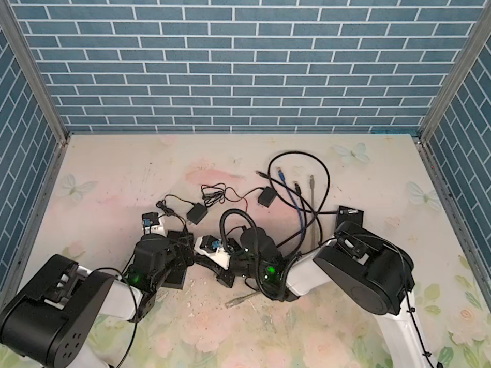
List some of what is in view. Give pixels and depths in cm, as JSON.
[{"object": "left black power adapter", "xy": [198, 212], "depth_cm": 103.0}, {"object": "black ethernet cable gold plug", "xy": [269, 178], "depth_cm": 111.4}]
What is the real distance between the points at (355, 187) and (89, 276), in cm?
82.9
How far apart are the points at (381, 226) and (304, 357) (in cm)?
41.3
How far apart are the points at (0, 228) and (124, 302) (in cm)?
50.5
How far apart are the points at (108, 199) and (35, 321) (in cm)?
63.7
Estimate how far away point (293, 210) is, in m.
1.057
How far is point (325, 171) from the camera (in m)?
1.074
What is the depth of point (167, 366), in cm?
79.8
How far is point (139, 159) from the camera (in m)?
1.175
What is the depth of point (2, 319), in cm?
46.4
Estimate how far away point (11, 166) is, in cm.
99.2
